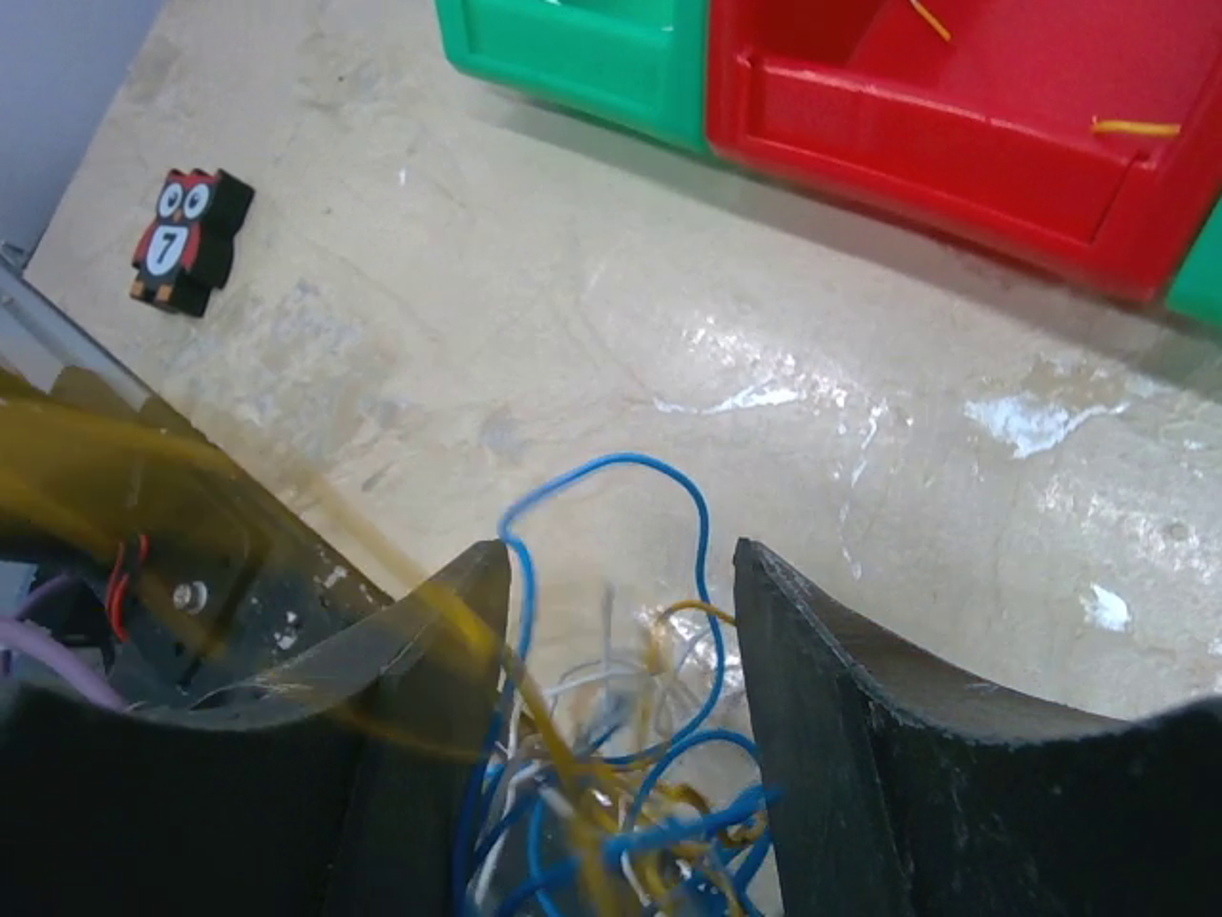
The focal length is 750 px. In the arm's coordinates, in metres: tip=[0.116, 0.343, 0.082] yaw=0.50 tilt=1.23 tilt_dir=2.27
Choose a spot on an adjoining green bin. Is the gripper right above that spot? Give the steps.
Adjoining green bin: pixel (621, 62)
Spot straight below the gripper: (744, 601)
Error right in the image ≈ -0.011 m
Error up in the image ≈ 0.149 m
Image right, in the arm's axes = (cos(yaw), sin(yaw)) = (cos(0.50), sin(0.50)) = (0.878, 0.479)
Image up, in the arm's axes = (-sin(yaw), cos(yaw)) = (-0.479, 0.878)
Move = error right × image right + error up × image up = -0.011 × (0.878, 0.479) + 0.149 × (-0.479, 0.878) = (-0.081, 0.126) m
New position = tip + move = (0.116, 0.343) + (-0.081, 0.126) = (0.035, 0.469) m
Distance to move = √((-0.081)² + 0.126²) = 0.150 m
Lined up (within 0.02 m)? 0.150 ≥ 0.02, so no
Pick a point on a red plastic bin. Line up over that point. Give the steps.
Red plastic bin: pixel (961, 134)
Spot straight below the gripper: (744, 601)
Error right in the image ≈ 0.072 m
Error up in the image ≈ 0.092 m
Image right, in the arm's axes = (cos(yaw), sin(yaw)) = (cos(0.50), sin(0.50)) = (0.878, 0.479)
Image up, in the arm's axes = (-sin(yaw), cos(yaw)) = (-0.479, 0.878)
Move = error right × image right + error up × image up = 0.072 × (0.878, 0.479) + 0.092 × (-0.479, 0.878) = (0.019, 0.115) m
New position = tip + move = (0.116, 0.343) + (0.019, 0.115) = (0.135, 0.458) m
Distance to move = √(0.019² + 0.115²) = 0.117 m
Lined up before moving (within 0.02 m)? 0.117 ≥ 0.02, so no
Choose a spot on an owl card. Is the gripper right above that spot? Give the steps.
Owl card: pixel (184, 253)
Spot straight below the gripper: (744, 601)
Error right in the image ≈ -0.255 m
Error up in the image ≈ 0.172 m
Image right, in the arm's axes = (cos(yaw), sin(yaw)) = (cos(0.50), sin(0.50)) = (0.878, 0.479)
Image up, in the arm's axes = (-sin(yaw), cos(yaw)) = (-0.479, 0.878)
Move = error right × image right + error up × image up = -0.255 × (0.878, 0.479) + 0.172 × (-0.479, 0.878) = (-0.306, 0.029) m
New position = tip + move = (0.116, 0.343) + (-0.306, 0.029) = (-0.190, 0.372) m
Distance to move = √((-0.306)² + 0.029²) = 0.307 m
Lined up (within 0.02 m)? 0.307 ≥ 0.02, so no
